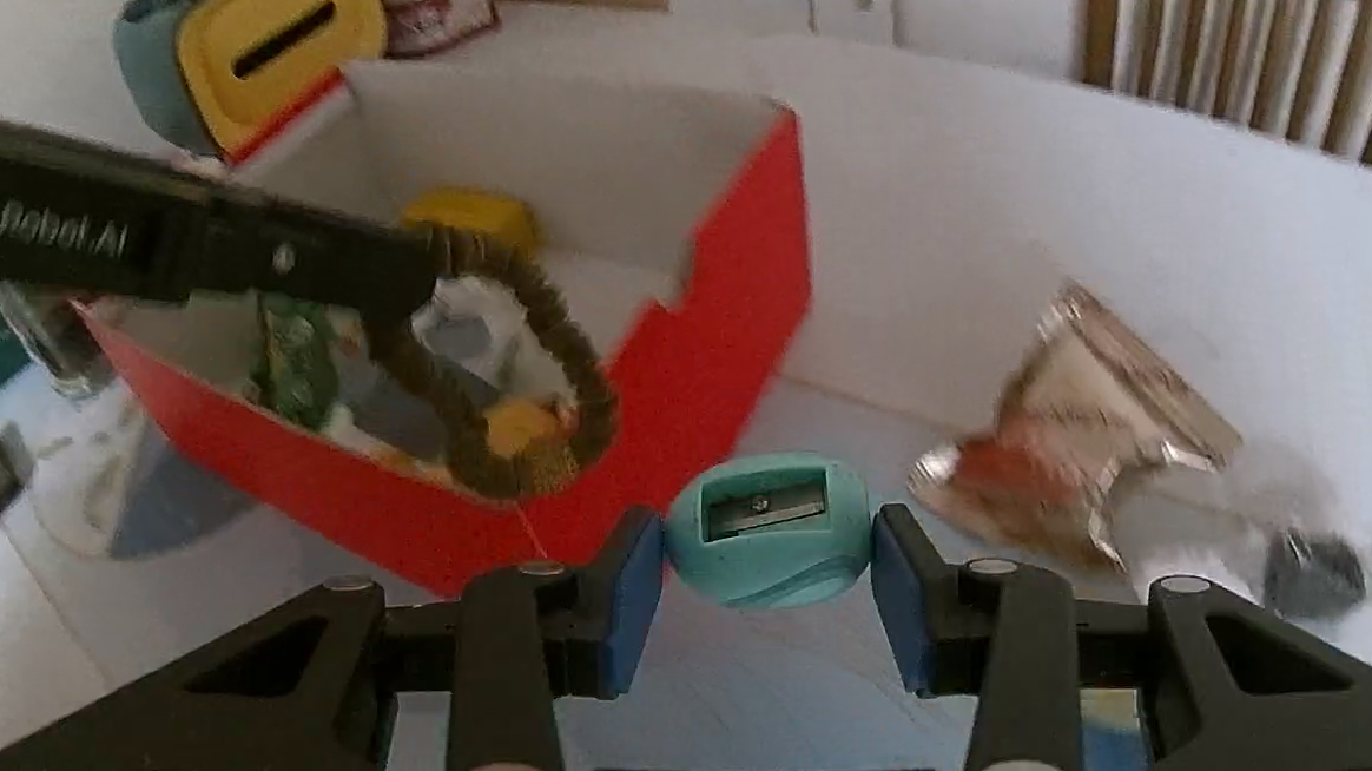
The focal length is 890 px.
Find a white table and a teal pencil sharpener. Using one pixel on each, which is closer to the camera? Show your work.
White table: at (1365, 309), depth ≈ 38.3 cm
Teal pencil sharpener: at (772, 529), depth ≈ 13.3 cm
Compare the depths: 13.3 < 38.3
Closer: teal pencil sharpener
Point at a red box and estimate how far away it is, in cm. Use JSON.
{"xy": [740, 285], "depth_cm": 33.4}
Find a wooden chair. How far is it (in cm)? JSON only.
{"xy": [1259, 14], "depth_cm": 92.9}
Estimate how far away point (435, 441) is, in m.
0.333
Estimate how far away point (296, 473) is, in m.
0.283
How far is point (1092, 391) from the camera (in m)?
0.309
